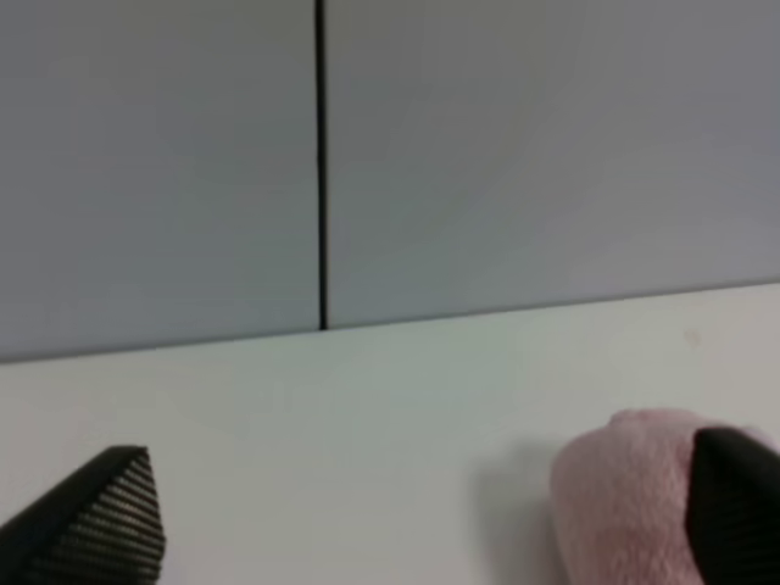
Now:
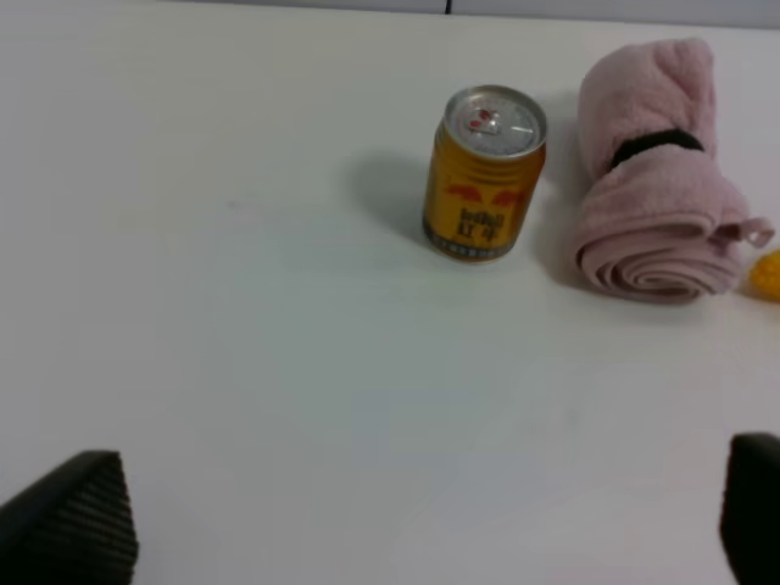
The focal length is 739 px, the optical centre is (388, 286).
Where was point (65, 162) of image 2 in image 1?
out of view
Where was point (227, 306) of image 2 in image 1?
out of view
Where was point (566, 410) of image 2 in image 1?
out of view
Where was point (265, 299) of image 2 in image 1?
out of view
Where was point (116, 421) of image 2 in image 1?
out of view
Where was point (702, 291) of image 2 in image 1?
out of view
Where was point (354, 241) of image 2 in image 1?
out of view
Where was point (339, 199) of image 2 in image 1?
out of view
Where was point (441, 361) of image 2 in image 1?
out of view
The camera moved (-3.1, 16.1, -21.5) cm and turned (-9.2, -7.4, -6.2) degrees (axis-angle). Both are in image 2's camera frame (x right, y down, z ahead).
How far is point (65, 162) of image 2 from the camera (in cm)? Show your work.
Match in image 1: out of view, so can't triangulate
Depth ≈ 48.8 cm
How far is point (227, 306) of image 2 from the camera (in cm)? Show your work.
Match in image 1: out of view, so can't triangulate
Depth ≈ 42.7 cm
